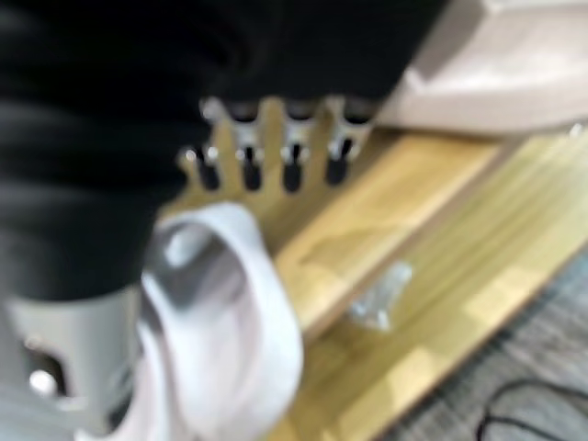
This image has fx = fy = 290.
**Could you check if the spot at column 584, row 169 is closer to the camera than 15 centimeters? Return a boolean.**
False

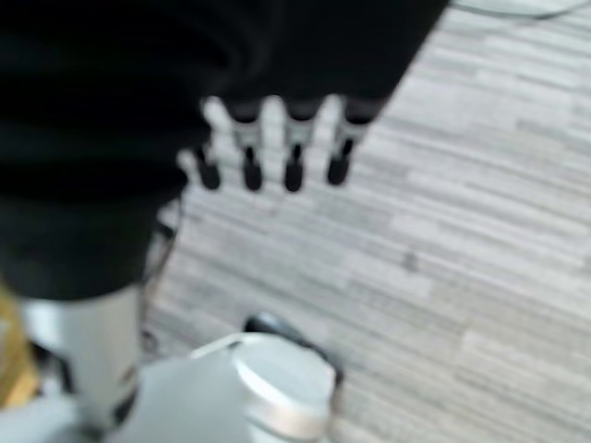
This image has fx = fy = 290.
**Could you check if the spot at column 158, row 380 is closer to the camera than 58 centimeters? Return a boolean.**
True

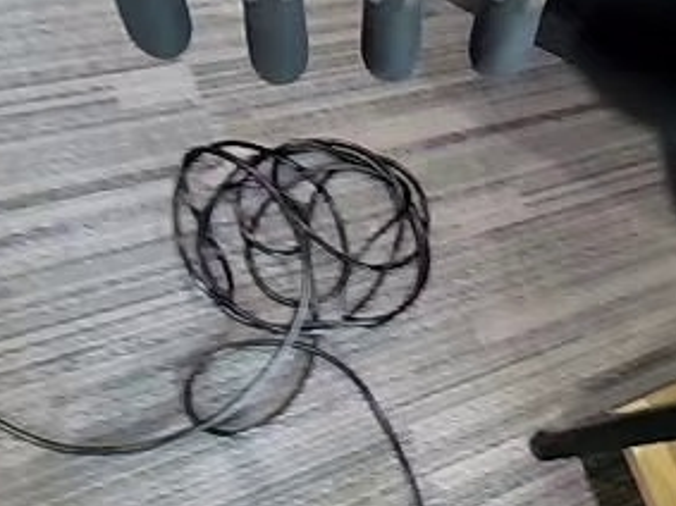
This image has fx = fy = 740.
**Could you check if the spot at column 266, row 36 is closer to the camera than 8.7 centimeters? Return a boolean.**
False

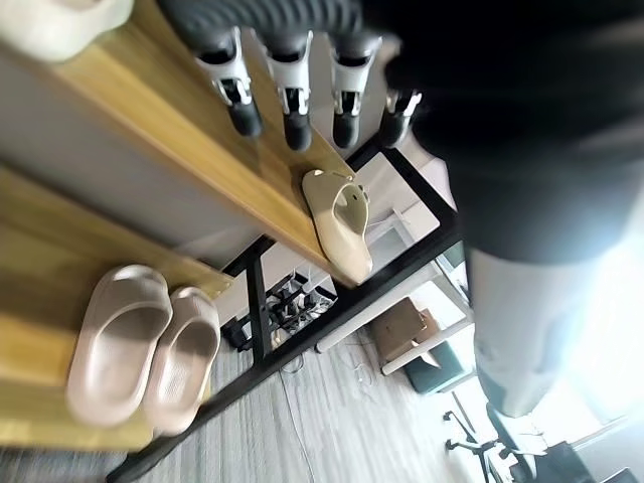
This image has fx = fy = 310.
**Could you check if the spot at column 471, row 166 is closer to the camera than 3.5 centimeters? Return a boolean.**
False

